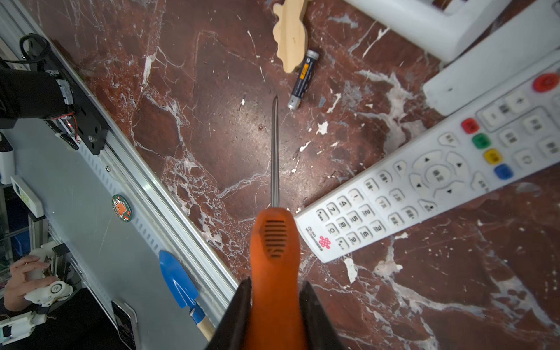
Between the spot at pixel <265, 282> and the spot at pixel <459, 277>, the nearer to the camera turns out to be the spot at pixel <265, 282>.
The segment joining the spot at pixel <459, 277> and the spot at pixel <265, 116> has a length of 0.205 m.
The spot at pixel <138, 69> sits 0.248 m from the camera.
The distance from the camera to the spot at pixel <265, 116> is 0.191 m.
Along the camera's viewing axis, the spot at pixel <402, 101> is 0.141 m out.
